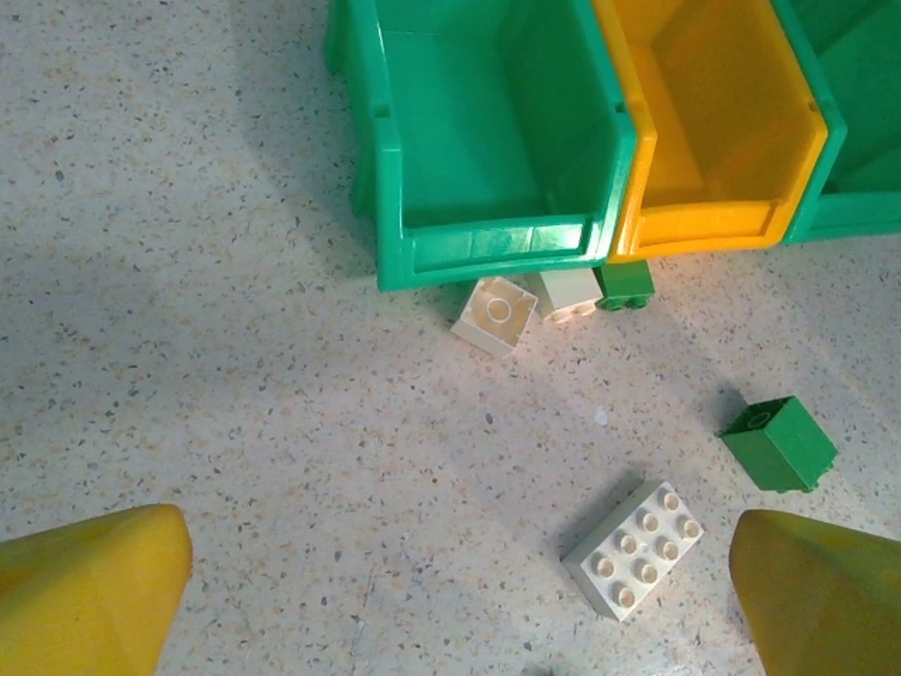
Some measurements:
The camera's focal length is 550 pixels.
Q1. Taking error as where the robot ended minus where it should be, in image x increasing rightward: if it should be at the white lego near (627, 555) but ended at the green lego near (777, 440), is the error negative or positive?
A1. positive

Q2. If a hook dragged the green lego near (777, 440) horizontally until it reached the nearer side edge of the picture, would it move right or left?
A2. right

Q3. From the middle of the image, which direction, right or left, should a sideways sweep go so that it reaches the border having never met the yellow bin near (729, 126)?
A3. left

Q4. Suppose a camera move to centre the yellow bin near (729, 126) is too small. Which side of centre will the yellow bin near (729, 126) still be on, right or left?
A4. right

